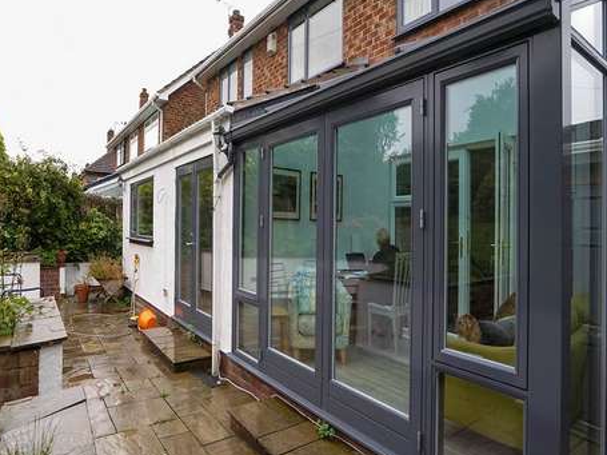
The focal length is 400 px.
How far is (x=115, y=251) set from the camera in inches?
508

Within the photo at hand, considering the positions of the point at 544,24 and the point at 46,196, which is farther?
the point at 46,196

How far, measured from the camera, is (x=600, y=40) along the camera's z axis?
2.65m

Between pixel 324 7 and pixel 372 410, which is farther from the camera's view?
pixel 324 7

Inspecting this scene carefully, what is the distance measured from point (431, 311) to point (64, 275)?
11.9 metres

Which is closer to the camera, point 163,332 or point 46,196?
point 163,332

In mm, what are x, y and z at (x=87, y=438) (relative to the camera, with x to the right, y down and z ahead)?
(-1534, 1491, 2728)

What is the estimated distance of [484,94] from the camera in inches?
100

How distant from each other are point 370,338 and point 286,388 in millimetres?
1238

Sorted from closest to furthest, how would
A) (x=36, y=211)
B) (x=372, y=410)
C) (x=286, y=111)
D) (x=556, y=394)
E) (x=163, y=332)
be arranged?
(x=556, y=394), (x=372, y=410), (x=286, y=111), (x=163, y=332), (x=36, y=211)

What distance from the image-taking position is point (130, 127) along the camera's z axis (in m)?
16.6

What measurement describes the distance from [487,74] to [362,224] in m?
1.49

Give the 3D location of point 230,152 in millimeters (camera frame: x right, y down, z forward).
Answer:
(-1005, -1013, 5341)

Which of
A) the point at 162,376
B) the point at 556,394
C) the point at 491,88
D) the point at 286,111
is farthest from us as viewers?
the point at 162,376

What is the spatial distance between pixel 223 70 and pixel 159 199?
14.6 feet

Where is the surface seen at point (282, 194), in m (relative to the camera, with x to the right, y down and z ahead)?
(-0.25, -0.38, 4.52)

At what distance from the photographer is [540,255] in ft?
7.03

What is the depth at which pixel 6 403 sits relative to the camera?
11.3 ft

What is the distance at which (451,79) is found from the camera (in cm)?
267

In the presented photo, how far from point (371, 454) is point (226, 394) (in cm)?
229

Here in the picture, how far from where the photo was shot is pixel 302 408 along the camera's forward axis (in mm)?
3863

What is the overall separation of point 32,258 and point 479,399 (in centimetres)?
980

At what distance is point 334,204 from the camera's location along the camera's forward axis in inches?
147
